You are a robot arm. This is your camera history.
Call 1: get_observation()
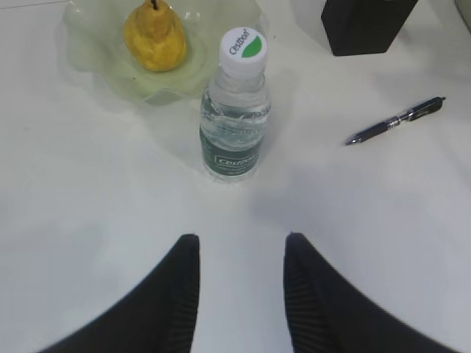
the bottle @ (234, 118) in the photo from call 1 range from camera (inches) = 10.9
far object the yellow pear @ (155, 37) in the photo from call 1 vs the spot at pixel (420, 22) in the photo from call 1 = spot at pixel (420, 22) in the photo from call 1
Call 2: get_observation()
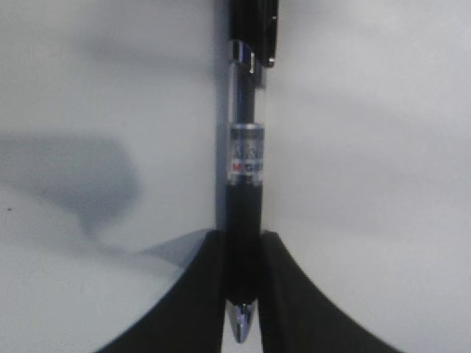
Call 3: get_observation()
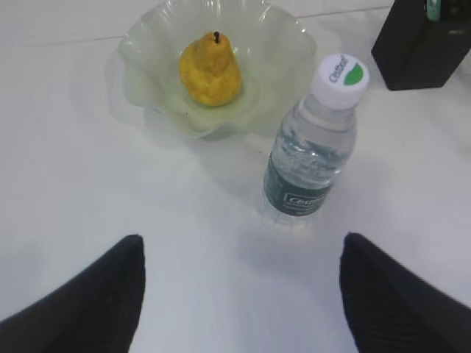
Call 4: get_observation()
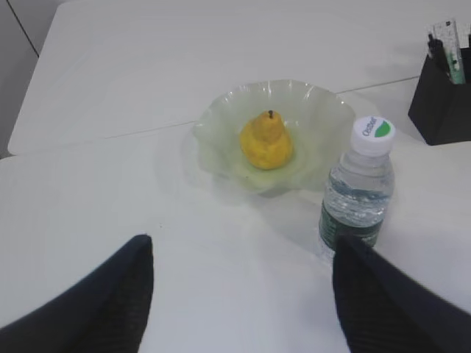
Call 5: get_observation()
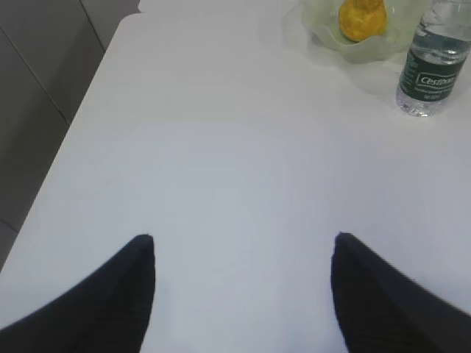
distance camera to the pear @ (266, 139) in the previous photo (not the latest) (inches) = 18.0
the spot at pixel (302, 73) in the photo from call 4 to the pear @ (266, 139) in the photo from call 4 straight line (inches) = 9.8
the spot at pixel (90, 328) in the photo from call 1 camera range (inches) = 2.7
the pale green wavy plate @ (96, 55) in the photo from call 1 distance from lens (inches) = 16.1
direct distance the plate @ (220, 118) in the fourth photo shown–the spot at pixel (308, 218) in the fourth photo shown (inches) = 7.6
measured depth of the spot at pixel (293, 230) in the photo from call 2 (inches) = 4.6
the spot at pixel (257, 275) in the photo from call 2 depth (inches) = 4.3
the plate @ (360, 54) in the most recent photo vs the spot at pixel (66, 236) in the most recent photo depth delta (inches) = 4.5
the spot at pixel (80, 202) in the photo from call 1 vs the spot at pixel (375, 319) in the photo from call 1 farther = spot at pixel (80, 202) in the photo from call 1
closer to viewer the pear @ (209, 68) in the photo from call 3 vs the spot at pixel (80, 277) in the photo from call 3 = spot at pixel (80, 277) in the photo from call 3
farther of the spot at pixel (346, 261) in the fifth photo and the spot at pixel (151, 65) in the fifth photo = spot at pixel (151, 65) in the fifth photo
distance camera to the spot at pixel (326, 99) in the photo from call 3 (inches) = 8.8
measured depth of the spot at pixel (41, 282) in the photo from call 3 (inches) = 12.5
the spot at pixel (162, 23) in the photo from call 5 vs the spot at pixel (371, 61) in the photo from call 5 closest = spot at pixel (371, 61) in the photo from call 5
